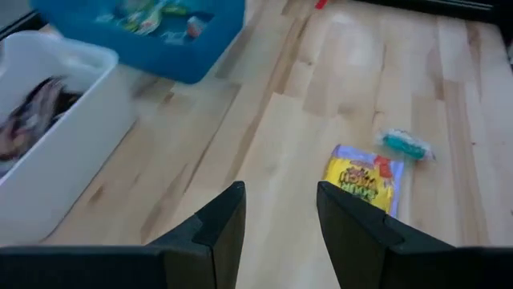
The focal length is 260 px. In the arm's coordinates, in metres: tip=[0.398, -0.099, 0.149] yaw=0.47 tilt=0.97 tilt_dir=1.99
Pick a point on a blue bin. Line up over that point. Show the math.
Blue bin: at (180, 63)
Spot straight below the gripper: (259, 266)
Offset right in the picture ~ -0.101 m
Offset up in the picture ~ 0.224 m
Picture right, in the arm's axes = (cos(yaw), sin(yaw)) = (cos(0.47), sin(0.47)) = (0.892, 0.453)
Picture up, in the arm's axes = (-sin(yaw), cos(yaw)) = (-0.453, 0.892)
Move = offset right * picture right + offset up * picture up = -0.101 * (0.892, 0.453) + 0.224 * (-0.453, 0.892) = (-0.192, 0.154) m
Target = tip + move = (0.398, -0.099) + (-0.192, 0.154) = (0.206, 0.055) m
Length of the move = sqrt((-0.192)**2 + 0.154**2) = 0.246 m
Lined up to begin with (within 0.02 m)? 0.246 >= 0.02, so no
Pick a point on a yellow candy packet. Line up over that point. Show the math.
Yellow candy packet: at (365, 173)
Spot straight below the gripper: (259, 266)
Offset right in the picture ~ 0.109 m
Offset up in the picture ~ 0.086 m
Picture right, in the arm's axes = (cos(yaw), sin(yaw)) = (cos(0.47), sin(0.47)) = (0.892, 0.453)
Picture up, in the arm's axes = (-sin(yaw), cos(yaw)) = (-0.453, 0.892)
Move = offset right * picture right + offset up * picture up = 0.109 * (0.892, 0.453) + 0.086 * (-0.453, 0.892) = (0.058, 0.126) m
Target = tip + move = (0.398, -0.099) + (0.058, 0.126) = (0.456, 0.027) m
Length of the move = sqrt(0.058**2 + 0.126**2) = 0.139 m
Lined up to begin with (within 0.02 m)? 0.139 >= 0.02, so no
